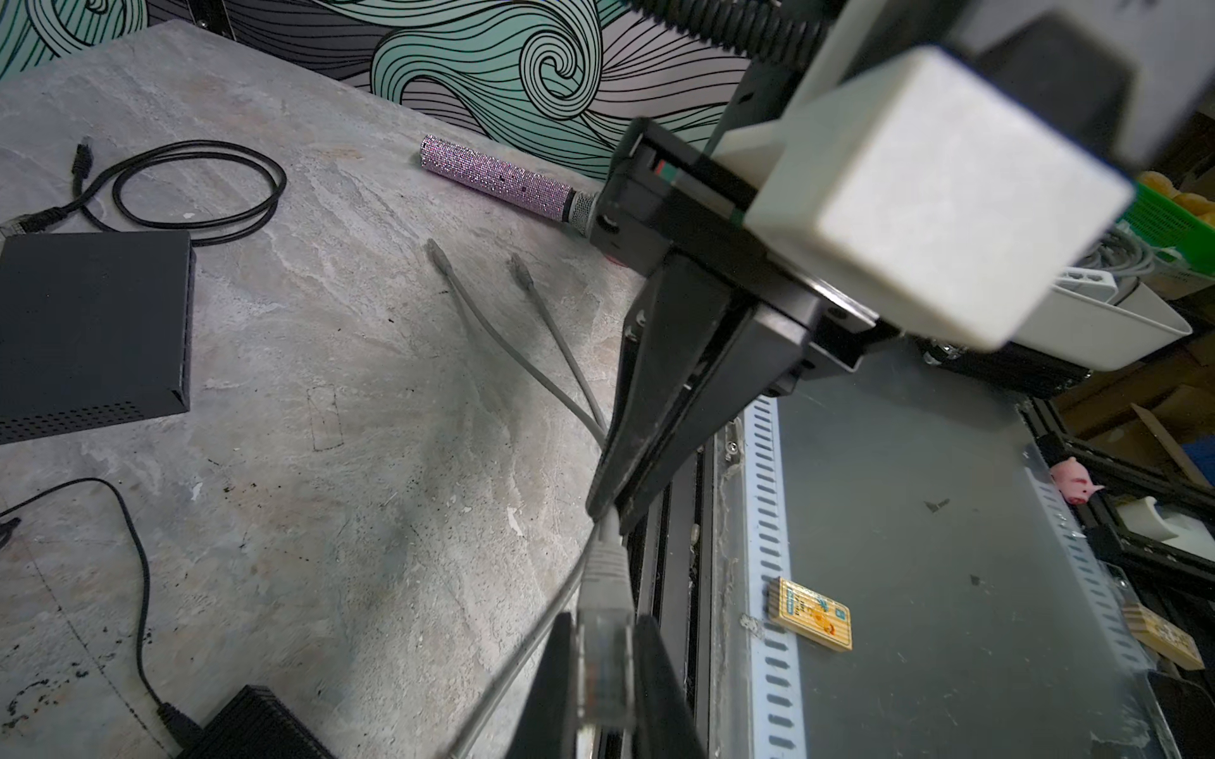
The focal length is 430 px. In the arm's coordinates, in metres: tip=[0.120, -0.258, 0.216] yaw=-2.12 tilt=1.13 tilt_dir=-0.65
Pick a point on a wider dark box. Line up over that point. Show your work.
Wider dark box: pixel (95, 293)
Spot straight below the gripper: (594, 636)
Offset right in the image ≈ -0.327 m
Offset up in the image ≈ 0.224 m
Image right, in the arm's axes = (cos(yaw), sin(yaw)) = (cos(-2.12), sin(-2.12)) = (-0.522, -0.853)
Image up, in the arm's axes = (-sin(yaw), cos(yaw)) = (0.853, -0.522)
Move = offset right · image right + offset up · image up = -0.327 · (-0.522, -0.853) + 0.224 · (0.853, -0.522) = (0.362, 0.162) m
Goal = tip + move = (0.120, -0.258) + (0.362, 0.162) = (0.482, -0.096) m
Distance to move = √(0.362² + 0.162²) = 0.397 m
Already lined up (within 0.02 m)? 0.397 ≥ 0.02, so no
